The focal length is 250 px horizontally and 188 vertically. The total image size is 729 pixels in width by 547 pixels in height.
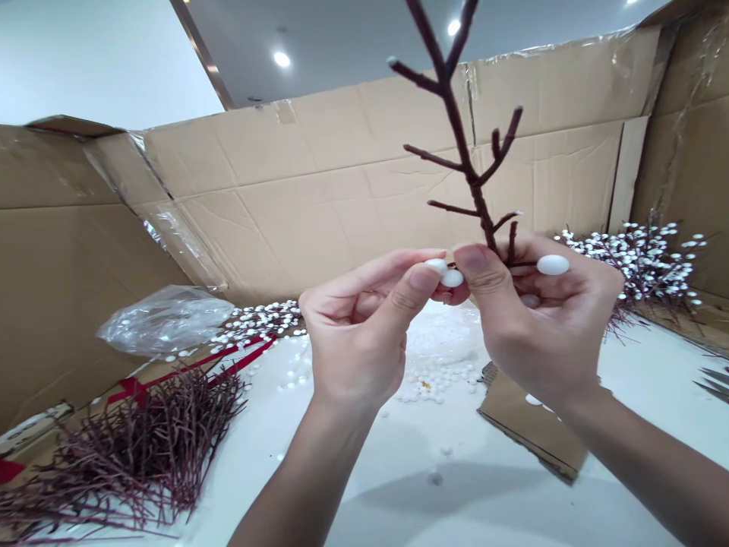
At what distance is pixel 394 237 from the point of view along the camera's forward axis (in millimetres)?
622

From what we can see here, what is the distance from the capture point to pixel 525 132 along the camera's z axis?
0.45 m

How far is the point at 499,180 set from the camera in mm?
512

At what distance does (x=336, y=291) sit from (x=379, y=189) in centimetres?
51.8

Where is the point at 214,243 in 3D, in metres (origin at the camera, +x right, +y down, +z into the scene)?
(-0.379, -0.105, 0.707)

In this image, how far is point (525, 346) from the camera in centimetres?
8.3

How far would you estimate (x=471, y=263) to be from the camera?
0.318 ft

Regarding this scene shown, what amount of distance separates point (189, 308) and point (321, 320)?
2.163 feet

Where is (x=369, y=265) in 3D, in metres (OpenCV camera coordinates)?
(0.003, -0.005, 0.117)

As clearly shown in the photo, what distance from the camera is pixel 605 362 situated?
30.3 cm

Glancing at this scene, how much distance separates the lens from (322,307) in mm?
130

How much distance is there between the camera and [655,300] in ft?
1.28

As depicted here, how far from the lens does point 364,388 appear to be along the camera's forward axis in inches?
4.50

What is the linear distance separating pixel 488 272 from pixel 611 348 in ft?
1.41

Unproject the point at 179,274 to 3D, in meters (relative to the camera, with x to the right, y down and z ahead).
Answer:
(-0.495, 0.002, 0.769)
